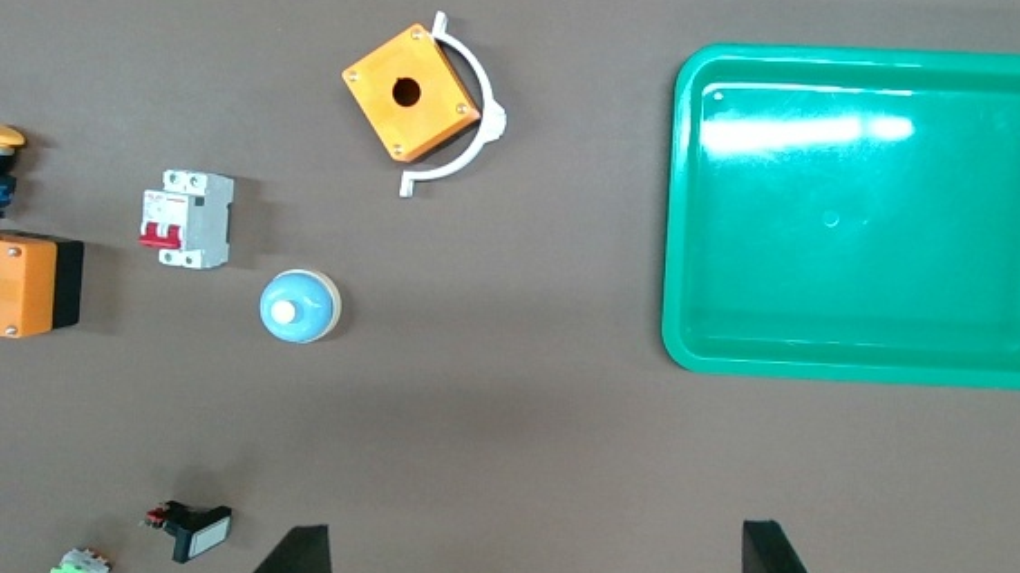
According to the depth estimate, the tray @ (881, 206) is 57.8 centimeters from the camera.
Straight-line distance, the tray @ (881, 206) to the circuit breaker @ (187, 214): 55.7 centimeters.
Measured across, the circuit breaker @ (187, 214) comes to 6.6 centimeters.
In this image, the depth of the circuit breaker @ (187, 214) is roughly 54.3 centimeters.
